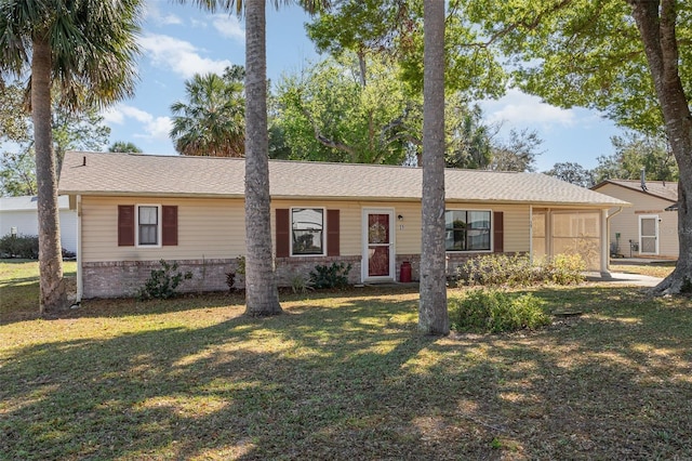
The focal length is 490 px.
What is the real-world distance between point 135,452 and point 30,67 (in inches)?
362

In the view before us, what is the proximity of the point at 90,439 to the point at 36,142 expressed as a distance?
767 centimetres

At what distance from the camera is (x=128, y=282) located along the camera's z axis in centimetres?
1180

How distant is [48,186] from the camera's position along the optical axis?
31.1 ft

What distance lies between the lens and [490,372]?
512 cm

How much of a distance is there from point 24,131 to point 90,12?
13.2 metres

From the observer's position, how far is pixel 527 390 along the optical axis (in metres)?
4.59

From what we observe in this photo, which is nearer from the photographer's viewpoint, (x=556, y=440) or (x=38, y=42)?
(x=556, y=440)

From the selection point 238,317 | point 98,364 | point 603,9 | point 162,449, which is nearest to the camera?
point 162,449

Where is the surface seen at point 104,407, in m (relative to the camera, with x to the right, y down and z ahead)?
(-2.12, 1.55, 4.30)

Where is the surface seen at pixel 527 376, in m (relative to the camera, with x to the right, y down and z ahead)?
(1.85, 1.48, 5.00)

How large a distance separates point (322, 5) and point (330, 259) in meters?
6.42

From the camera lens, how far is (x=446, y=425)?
3.81m

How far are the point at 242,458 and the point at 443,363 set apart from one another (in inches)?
112

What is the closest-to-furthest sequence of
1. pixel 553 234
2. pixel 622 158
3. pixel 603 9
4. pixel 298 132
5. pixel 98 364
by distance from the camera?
1. pixel 98 364
2. pixel 603 9
3. pixel 553 234
4. pixel 298 132
5. pixel 622 158

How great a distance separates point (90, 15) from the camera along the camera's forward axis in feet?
30.8

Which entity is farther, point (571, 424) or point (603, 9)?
point (603, 9)

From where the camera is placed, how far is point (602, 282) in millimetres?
13992

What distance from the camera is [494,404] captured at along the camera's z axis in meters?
4.24

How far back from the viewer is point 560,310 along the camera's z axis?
29.4 ft

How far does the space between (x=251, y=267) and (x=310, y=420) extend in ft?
17.3

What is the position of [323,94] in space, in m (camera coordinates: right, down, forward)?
(-1.25, -7.66, 27.67)
